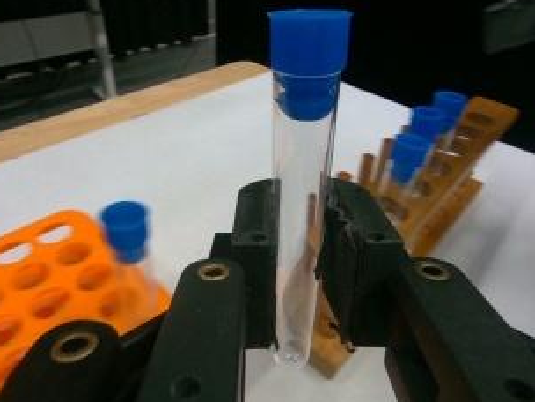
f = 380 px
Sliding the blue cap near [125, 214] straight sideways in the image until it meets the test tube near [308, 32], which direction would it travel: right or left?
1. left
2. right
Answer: 2
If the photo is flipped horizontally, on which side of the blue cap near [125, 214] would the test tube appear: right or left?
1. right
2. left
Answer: 2
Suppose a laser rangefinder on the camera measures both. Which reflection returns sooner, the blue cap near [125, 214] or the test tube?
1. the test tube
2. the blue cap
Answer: 1
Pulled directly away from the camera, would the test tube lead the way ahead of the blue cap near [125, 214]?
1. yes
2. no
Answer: 2
